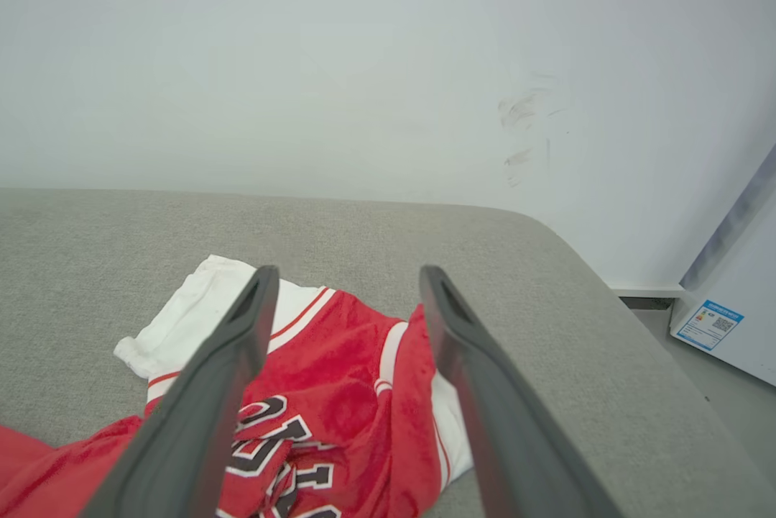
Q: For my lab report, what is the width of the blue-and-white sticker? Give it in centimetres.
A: 10.0
